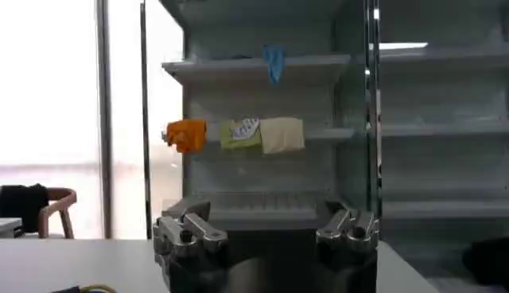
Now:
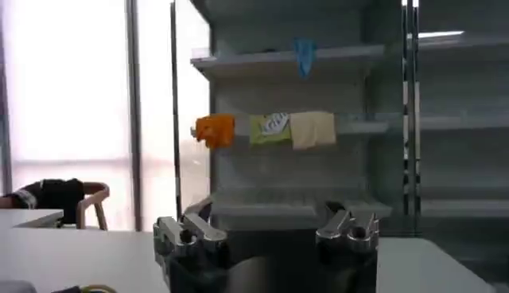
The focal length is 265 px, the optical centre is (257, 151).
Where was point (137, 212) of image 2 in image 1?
[107, 219]
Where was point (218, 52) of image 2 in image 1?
[191, 57]
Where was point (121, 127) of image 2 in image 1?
[90, 130]
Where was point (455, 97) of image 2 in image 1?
[415, 105]
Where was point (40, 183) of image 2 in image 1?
[0, 189]
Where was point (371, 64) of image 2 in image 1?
[338, 72]
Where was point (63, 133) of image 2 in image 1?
[25, 136]
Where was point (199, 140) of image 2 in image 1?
[170, 145]
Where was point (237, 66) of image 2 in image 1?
[209, 71]
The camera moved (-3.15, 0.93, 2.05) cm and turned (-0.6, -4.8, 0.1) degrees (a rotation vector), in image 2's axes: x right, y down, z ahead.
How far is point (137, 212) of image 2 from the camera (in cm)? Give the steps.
Match in image 1: (107, 219)
Lens distortion: small
Without the rotation = (107, 219) rotated by (0.6, 4.8, -0.1) degrees = (135, 213)
Shift in x = 135 - 137 = -2 px, too small to triangulate
Depth by eye ≈ 200.3 cm
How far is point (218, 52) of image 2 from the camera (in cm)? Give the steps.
Match in image 1: (191, 57)
Lens distortion: small
Without the rotation = (191, 57) rotated by (0.6, 4.8, -0.1) degrees = (214, 56)
Shift in x = 214 - 218 = -4 px, too small to triangulate
Depth by eye ≈ 165.8 cm
